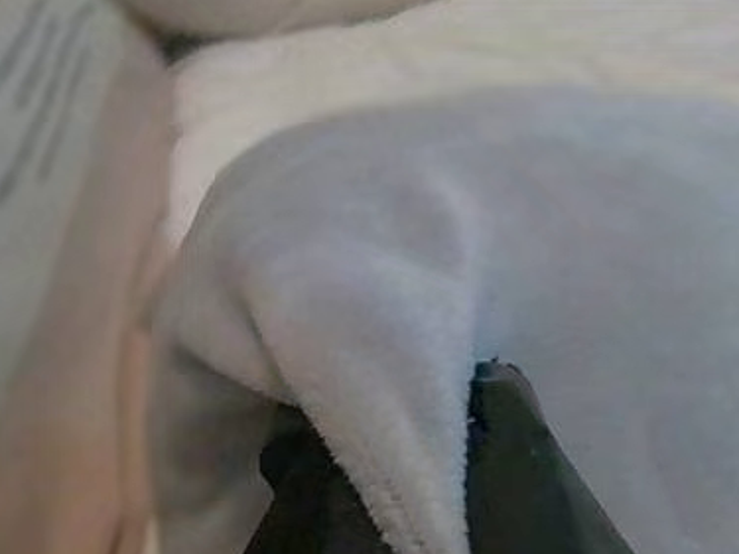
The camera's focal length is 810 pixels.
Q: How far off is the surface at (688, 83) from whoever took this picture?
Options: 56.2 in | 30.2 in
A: 30.2 in
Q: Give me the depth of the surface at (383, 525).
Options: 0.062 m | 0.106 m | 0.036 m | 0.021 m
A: 0.062 m
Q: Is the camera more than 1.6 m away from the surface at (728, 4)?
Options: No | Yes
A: No
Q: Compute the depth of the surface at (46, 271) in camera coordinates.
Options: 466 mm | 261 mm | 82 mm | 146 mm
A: 466 mm
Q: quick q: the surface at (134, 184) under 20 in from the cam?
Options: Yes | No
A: No
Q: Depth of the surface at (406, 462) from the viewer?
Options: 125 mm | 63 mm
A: 63 mm
